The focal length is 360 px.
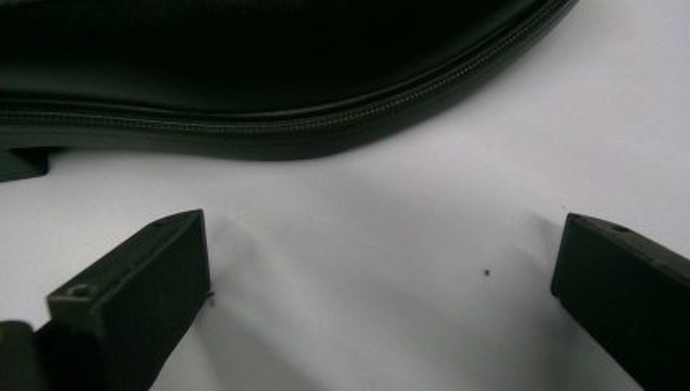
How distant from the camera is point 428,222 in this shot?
0.450 feet

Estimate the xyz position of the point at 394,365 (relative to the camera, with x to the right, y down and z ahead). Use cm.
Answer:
(1.7, 5.7, 11.8)

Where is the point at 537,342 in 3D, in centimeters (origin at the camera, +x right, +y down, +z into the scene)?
(5.7, 4.3, 10.3)

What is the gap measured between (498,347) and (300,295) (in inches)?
2.78

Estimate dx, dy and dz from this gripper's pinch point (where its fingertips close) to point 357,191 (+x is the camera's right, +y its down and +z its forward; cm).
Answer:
(-0.4, -0.8, 3.1)

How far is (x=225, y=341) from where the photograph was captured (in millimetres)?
107

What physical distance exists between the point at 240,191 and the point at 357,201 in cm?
4.9

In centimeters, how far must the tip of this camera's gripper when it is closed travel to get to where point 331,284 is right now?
3.4

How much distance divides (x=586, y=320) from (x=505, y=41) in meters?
0.110

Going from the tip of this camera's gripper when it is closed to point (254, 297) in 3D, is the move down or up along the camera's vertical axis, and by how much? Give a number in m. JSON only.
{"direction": "down", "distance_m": 0.030}

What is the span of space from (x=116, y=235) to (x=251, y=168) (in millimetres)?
60

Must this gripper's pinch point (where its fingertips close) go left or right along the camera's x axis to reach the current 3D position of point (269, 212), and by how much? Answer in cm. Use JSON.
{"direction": "left", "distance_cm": 3.9}

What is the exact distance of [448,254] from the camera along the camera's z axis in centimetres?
13.2

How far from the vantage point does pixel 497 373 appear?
11.7 cm

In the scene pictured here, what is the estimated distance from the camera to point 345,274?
131mm

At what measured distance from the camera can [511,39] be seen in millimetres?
144

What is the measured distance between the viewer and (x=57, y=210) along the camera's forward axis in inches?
5.82

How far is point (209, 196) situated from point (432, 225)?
0.091m

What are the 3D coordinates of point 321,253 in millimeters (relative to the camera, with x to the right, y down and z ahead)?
(-9, 22, 134)

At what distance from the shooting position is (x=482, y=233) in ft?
0.441

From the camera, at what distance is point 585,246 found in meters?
0.085
